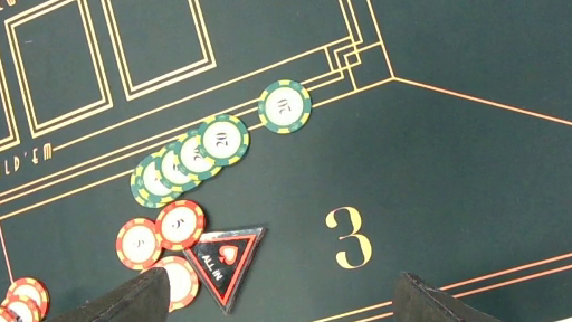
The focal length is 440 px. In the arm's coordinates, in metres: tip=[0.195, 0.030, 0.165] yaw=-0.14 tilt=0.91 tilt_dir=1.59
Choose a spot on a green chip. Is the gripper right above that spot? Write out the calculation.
Green chip: pixel (285, 101)
Where the gripper would land: (331, 254)
Gap right in the image ≈ -0.034 m
Gap up in the image ≈ 0.112 m
Image right, in the arm's axes = (cos(yaw), sin(yaw)) = (cos(-0.14), sin(-0.14)) = (0.990, -0.140)
Image up, in the arm's axes = (-sin(yaw), cos(yaw)) = (0.140, 0.990)
Move = gap right × image right + gap up × image up = -0.034 × (0.990, -0.140) + 0.112 × (0.140, 0.990) = (-0.018, 0.116) m
Target = tip + move = (0.195, 0.030) + (-0.018, 0.116) = (0.177, 0.146) m
Length of the move = √((-0.018)² + 0.116²) = 0.117 m
Lined up (within 0.02 m)? 0.117 ≥ 0.02, so no
